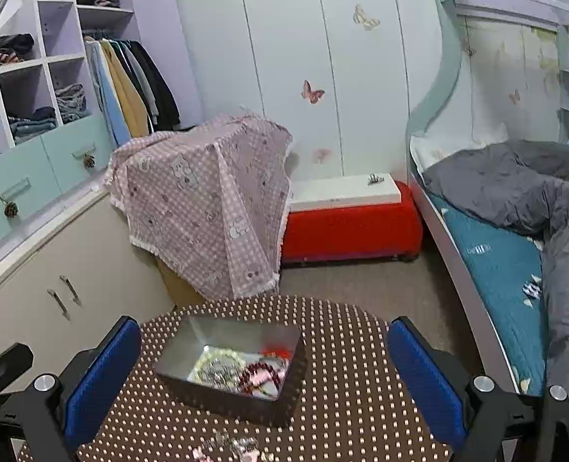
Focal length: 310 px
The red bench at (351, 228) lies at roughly 1.46 m from the camera.
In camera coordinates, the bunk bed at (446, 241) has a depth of 1.07 m.
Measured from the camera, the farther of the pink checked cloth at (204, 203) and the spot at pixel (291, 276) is the spot at pixel (291, 276).
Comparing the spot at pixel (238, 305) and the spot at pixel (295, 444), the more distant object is the spot at pixel (238, 305).
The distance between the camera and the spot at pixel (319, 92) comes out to 1.49 m.
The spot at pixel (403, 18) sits 1.21 m from the camera.
